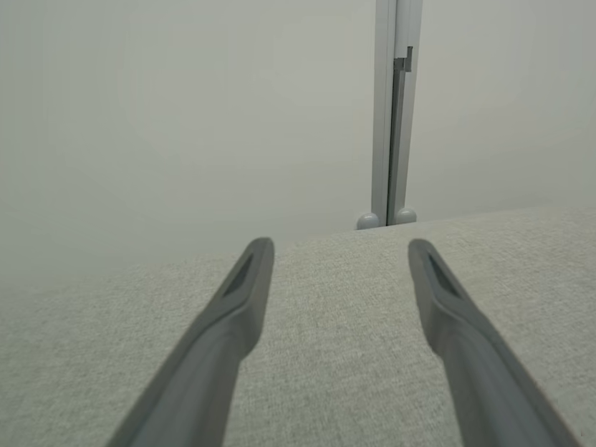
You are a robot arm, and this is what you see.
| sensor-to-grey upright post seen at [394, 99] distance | 543 mm. |
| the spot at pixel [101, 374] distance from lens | 179 mm. |
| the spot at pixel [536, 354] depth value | 150 mm. |
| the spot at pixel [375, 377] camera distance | 152 mm. |
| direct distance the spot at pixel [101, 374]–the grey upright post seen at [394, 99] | 516 mm. |
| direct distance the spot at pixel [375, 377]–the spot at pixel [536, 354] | 78 mm. |
